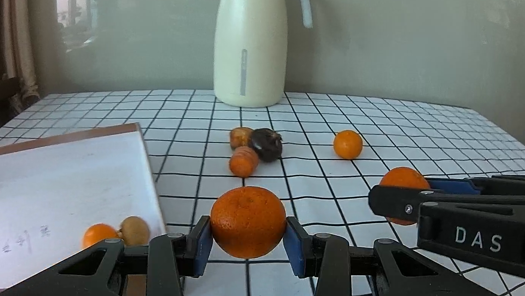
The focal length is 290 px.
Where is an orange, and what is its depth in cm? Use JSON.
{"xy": [248, 221], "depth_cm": 12.9}
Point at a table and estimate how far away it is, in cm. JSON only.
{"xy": [420, 135], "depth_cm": 43.7}
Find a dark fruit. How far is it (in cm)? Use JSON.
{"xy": [267, 144], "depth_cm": 32.6}
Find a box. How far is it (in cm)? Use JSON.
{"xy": [40, 196], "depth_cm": 24.3}
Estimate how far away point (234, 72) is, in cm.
46.2
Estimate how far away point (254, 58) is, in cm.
44.8
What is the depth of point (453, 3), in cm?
50.9
